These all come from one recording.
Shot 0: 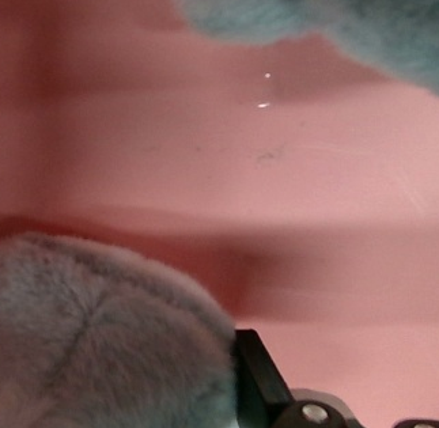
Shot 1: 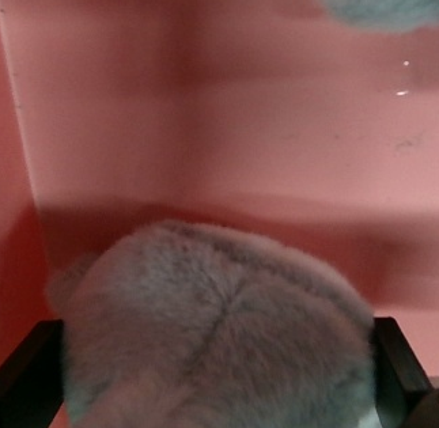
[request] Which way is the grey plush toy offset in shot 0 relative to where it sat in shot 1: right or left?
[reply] Left.
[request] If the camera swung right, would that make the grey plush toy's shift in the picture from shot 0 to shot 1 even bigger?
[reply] No.
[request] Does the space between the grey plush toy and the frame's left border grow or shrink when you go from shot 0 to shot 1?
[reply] Grow.
